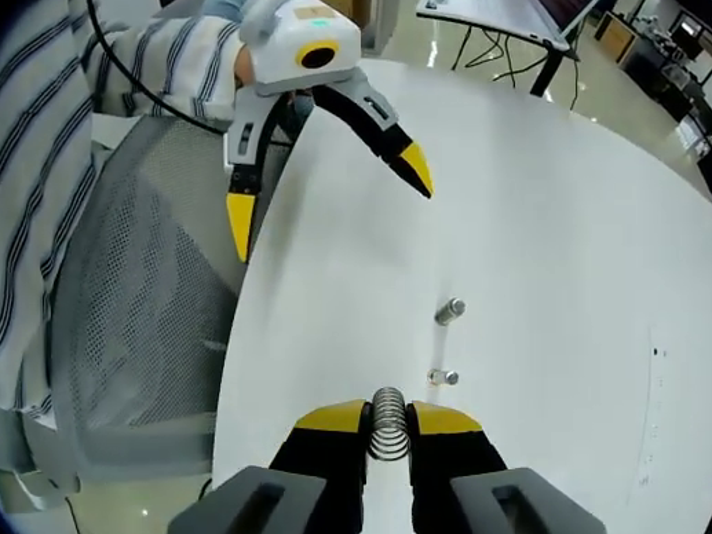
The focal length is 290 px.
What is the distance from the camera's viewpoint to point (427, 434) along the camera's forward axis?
3.14 inches

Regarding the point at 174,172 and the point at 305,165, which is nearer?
the point at 174,172

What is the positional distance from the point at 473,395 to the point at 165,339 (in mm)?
330

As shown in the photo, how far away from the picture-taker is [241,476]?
0.054 meters

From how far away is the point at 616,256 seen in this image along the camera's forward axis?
1.002ft

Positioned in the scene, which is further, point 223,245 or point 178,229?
point 223,245

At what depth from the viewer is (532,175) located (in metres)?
0.354

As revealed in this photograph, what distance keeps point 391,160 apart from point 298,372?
215 mm

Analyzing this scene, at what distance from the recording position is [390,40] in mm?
1859

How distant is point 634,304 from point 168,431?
0.618m

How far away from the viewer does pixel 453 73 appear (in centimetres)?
44.9

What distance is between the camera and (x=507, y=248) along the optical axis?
313mm

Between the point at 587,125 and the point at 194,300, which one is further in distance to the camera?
the point at 587,125

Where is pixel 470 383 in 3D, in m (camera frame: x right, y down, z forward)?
(0.113, 0.117, 0.261)

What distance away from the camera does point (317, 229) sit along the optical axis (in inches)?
12.88

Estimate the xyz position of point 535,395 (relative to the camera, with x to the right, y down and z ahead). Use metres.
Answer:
(0.191, 0.140, 0.250)

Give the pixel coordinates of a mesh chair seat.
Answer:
(137, 311)

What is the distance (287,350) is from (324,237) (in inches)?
5.05
